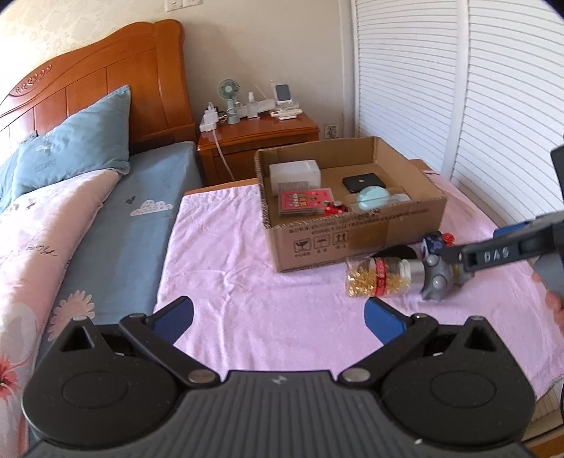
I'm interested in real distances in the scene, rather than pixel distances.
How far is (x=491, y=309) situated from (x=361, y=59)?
1250 millimetres

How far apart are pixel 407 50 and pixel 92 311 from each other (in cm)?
119.4

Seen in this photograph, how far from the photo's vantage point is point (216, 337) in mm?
275

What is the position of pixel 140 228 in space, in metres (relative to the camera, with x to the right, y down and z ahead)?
(-0.343, -0.020, 0.591)

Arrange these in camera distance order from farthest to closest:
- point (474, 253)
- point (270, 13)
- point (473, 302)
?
point (270, 13) → point (473, 302) → point (474, 253)

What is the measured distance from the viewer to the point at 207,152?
0.926 meters

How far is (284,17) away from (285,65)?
10.33 inches

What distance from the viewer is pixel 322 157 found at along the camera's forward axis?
19.61 inches

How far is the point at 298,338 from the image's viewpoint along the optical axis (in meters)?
0.266

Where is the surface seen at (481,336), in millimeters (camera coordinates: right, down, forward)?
(74, 36, 69)

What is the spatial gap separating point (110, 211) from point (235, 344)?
0.640 meters

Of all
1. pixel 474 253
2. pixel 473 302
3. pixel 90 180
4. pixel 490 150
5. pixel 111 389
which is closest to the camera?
pixel 111 389

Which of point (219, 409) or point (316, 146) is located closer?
point (219, 409)

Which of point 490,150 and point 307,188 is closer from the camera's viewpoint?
point 307,188

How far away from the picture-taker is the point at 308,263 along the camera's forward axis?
33.1 cm

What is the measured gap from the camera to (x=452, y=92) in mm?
559

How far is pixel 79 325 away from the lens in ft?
0.235

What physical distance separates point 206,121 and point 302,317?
99.5 cm

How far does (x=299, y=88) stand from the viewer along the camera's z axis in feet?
3.898

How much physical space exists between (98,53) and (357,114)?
53.84 inches

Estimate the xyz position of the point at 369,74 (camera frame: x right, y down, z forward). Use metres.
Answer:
(0.430, -0.766, 1.013)

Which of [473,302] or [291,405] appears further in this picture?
[473,302]

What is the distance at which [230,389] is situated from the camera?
0.054 metres
